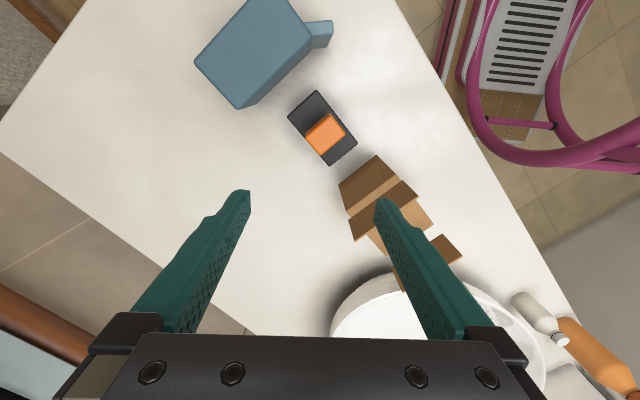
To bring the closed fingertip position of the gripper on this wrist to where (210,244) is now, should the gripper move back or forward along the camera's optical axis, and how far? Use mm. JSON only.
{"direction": "back", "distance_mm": 62}

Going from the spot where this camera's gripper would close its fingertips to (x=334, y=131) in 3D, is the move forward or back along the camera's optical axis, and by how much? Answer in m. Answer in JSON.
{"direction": "forward", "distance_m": 0.234}

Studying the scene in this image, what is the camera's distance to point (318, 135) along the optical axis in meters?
0.404

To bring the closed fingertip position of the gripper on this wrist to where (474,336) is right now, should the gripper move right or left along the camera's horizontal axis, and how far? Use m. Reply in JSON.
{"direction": "right", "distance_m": 0.048}

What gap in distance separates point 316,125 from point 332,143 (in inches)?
1.53

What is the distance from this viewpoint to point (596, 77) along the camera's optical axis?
1302 millimetres

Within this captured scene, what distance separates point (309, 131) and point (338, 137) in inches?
1.92

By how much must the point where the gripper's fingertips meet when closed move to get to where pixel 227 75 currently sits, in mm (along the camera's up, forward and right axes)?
(166, 167, -117)

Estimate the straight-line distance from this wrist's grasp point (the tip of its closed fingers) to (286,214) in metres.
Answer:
0.403

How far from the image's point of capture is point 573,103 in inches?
53.11

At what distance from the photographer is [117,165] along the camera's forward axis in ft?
1.660

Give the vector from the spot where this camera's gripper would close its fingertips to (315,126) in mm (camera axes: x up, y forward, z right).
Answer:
(121, 242, -3)

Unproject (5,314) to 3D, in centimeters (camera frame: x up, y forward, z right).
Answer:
(-19.8, 44.3, -54.3)

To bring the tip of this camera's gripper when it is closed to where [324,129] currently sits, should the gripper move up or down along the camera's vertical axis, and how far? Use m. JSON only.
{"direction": "up", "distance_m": 0.114}

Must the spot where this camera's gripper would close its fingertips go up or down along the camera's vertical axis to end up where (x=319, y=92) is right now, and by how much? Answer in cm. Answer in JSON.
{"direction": "up", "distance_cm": 19.9}

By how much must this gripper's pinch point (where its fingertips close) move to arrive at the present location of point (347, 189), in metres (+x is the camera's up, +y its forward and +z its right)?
(0.023, 0.316, 0.056)

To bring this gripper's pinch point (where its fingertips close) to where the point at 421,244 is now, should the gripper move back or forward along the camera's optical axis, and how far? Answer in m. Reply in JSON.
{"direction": "back", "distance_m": 0.051}

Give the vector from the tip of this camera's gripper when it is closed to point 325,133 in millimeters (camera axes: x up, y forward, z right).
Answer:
(108, 235, 13)

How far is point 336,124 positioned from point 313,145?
0.048 m

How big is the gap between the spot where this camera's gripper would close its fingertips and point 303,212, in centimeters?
39.7
